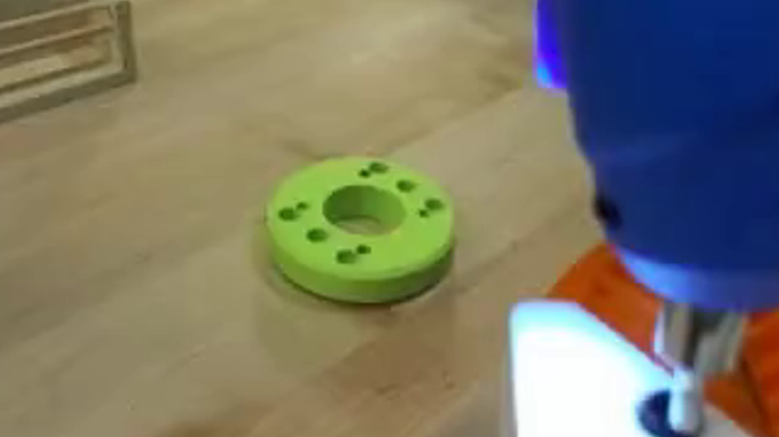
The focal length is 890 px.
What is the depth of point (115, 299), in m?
0.38
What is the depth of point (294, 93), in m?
0.52
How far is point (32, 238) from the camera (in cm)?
39.9
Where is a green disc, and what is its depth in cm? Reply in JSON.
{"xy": [362, 216], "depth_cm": 43.6}
